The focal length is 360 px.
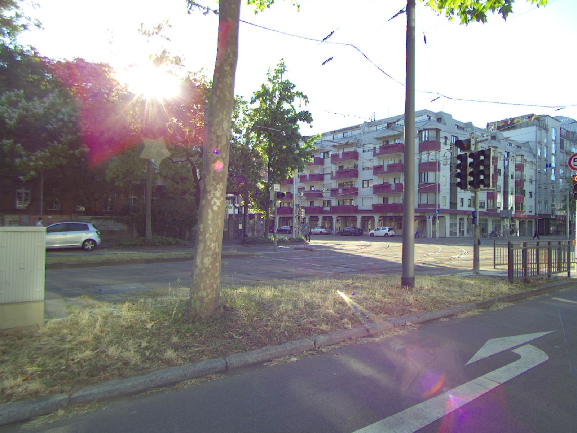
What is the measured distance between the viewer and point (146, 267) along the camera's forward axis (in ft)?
37.5

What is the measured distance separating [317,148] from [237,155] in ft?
126

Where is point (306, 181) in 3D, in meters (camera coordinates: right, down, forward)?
(3.26, -6.22, 65.97)

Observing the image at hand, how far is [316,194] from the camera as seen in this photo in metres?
62.6

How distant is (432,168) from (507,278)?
43781mm

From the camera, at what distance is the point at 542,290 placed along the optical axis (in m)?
7.93

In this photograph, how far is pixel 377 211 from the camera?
55.2m

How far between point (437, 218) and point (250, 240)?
35968 millimetres

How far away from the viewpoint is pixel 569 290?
8.06m

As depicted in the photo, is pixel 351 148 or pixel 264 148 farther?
pixel 351 148

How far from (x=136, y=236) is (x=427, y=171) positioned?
130 feet

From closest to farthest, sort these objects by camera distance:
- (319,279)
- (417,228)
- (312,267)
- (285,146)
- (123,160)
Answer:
(319,279) < (312,267) < (123,160) < (285,146) < (417,228)

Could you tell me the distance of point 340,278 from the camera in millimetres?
8568

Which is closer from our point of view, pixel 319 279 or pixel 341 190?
pixel 319 279

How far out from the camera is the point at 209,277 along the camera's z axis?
9582 millimetres

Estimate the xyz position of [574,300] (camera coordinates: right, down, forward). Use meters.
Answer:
(5.60, 1.58, 7.06)

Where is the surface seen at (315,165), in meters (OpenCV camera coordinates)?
(4.77, -8.96, 64.39)

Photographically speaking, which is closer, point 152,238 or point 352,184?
point 152,238

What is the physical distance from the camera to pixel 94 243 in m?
19.9

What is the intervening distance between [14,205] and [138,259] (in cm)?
3319

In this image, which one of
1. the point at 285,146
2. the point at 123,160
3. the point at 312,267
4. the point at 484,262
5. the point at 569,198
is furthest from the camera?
the point at 569,198

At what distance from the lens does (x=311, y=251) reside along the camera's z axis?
18.6 m

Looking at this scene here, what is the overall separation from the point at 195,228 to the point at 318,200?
59487 millimetres
